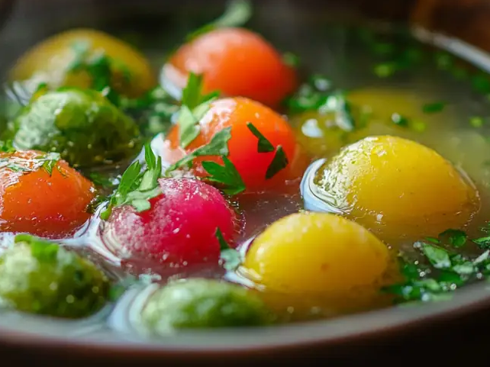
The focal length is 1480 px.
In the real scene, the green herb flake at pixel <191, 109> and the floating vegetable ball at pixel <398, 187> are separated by 44 mm, point to point.
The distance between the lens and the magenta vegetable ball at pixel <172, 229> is 252 mm.
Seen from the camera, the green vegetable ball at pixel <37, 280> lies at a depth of 236 mm.
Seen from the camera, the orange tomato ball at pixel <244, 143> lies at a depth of 277 mm.
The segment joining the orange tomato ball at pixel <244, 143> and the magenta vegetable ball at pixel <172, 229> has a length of 32 mm.
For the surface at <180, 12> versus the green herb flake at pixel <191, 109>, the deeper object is the surface at <180, 12>.
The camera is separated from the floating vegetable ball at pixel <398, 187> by 268 mm.
